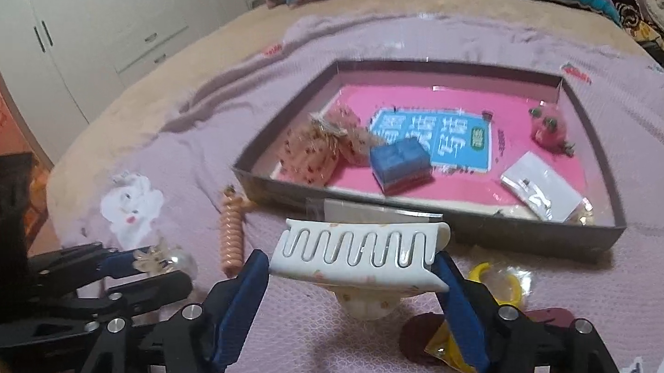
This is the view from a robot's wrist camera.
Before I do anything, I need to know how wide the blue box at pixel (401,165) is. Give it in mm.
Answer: 47 mm
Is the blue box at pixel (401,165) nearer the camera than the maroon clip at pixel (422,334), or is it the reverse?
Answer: The maroon clip
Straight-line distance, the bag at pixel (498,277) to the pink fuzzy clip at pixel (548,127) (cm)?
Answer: 14.8 cm
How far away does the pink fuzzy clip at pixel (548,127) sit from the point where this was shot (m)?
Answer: 0.207 m
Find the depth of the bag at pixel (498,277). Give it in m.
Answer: 0.158 m
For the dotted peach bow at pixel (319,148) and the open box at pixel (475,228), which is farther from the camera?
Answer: The dotted peach bow
